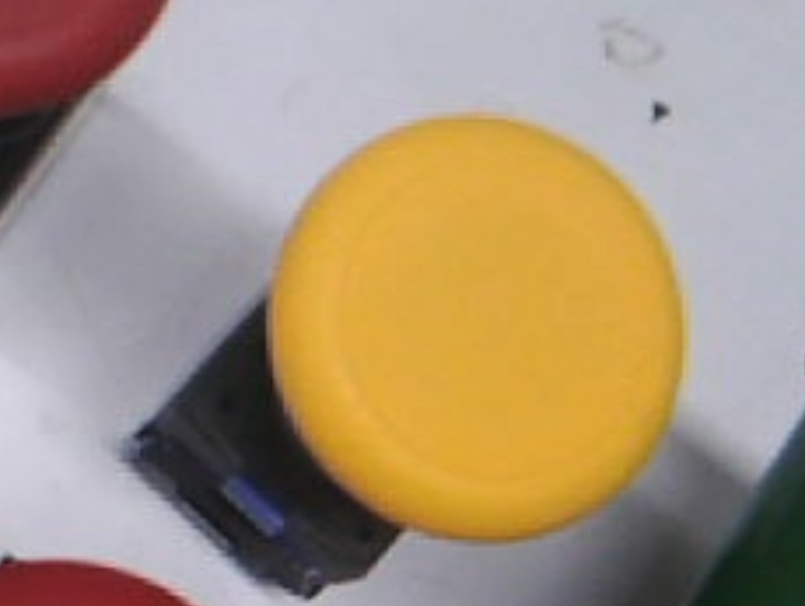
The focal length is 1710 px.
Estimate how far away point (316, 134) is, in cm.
22.8
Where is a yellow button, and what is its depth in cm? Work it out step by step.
Position in the image: (474, 317)
Edge pixels: (477, 117), (477, 537)
Size in pixels = 537 - 117 = 420 px
True size ≈ 3.7 cm
Distance = focal length × true size / size in pixels = 1710 × 3.7 / 420 = 15.1 cm
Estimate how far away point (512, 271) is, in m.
0.151
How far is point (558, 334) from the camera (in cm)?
15.2
